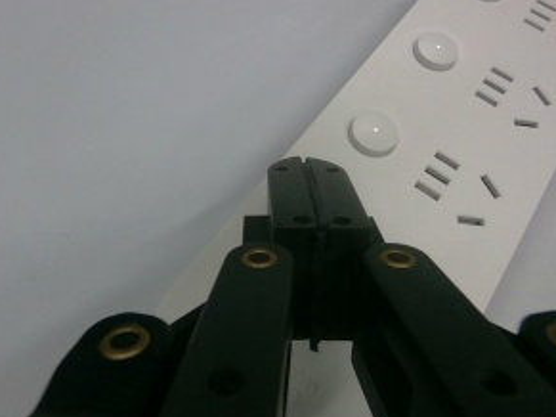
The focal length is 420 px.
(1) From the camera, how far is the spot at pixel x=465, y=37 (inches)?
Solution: 5.8
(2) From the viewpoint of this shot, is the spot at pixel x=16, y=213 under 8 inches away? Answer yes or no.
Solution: yes
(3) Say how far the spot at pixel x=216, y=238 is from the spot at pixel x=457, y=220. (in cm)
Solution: 6.8
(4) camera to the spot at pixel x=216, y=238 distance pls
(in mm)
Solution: 101
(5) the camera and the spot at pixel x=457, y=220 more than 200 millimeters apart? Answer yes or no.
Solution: no
